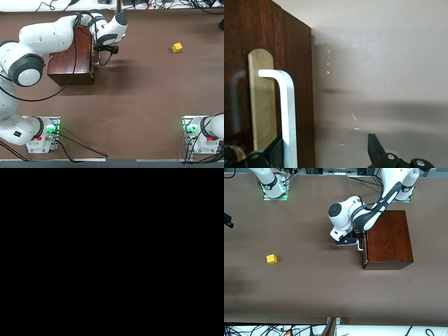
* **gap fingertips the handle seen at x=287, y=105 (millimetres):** 66
